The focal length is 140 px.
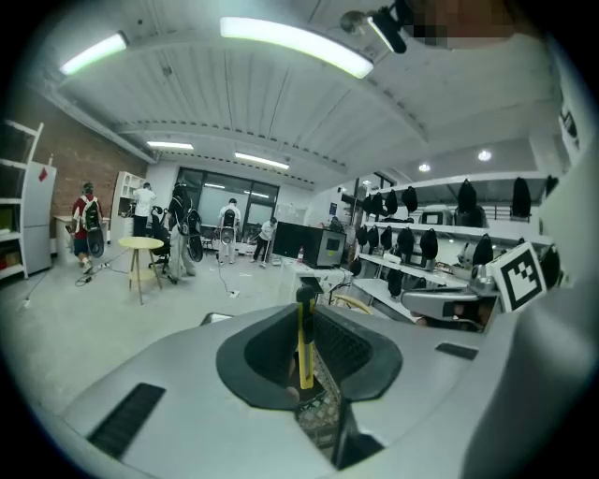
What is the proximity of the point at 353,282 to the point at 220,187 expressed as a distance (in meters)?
4.603

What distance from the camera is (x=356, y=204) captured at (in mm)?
5720

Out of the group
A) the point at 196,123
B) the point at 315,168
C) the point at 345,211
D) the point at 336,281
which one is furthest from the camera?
the point at 345,211

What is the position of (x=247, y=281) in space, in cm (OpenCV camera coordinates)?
(-104.4, 82.0, 255.2)

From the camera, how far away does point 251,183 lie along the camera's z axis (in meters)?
4.382

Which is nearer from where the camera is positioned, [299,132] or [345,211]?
[299,132]

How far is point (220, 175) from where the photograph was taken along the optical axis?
400.8 cm

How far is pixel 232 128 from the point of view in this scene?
2159mm

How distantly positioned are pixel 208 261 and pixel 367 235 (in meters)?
3.428

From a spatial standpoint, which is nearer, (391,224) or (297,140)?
(391,224)

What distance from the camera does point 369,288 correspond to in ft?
5.124

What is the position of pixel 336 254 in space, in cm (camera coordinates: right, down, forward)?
(42.6, 20.5, 171.7)

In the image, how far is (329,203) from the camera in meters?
5.163

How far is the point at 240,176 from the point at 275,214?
5.727ft

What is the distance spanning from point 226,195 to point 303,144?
9.796 ft

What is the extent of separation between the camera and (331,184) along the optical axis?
13.665 feet

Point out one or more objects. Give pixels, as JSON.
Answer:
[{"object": "black cap", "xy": [305, 295]}]

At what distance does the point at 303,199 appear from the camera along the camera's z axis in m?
4.841
